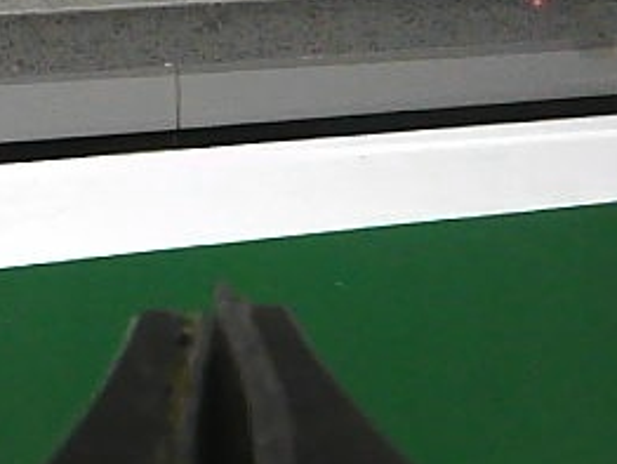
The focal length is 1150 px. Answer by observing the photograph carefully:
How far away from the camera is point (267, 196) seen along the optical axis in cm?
63.5

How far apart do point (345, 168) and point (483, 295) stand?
0.209 m

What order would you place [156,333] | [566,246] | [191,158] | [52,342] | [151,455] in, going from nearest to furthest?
[151,455]
[156,333]
[52,342]
[566,246]
[191,158]

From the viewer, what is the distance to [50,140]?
0.657 meters

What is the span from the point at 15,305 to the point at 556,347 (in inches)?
8.08

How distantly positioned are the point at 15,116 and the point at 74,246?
98 millimetres

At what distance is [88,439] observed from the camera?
0.295ft

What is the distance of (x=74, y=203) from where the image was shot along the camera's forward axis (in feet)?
2.040

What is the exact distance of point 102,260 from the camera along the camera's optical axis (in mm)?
473

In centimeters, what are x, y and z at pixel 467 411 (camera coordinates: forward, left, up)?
(41.4, -5.4, -6.1)

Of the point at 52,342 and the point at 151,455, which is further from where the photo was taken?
the point at 52,342

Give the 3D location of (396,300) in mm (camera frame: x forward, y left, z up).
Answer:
(460, -34, -26)

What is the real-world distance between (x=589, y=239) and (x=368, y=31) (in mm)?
205

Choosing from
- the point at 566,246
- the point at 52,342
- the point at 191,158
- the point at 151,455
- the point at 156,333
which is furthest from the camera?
the point at 191,158

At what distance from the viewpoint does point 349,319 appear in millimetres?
450

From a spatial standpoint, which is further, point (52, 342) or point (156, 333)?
point (52, 342)

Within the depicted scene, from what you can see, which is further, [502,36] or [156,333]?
[502,36]

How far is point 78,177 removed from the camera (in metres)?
0.642

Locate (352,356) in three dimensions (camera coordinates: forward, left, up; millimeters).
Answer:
(434, -16, -45)

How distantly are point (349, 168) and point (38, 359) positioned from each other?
0.277m

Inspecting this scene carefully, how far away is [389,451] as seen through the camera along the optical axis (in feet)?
0.296

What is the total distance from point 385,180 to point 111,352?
10.21 inches

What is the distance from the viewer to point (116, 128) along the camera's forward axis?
0.661 meters
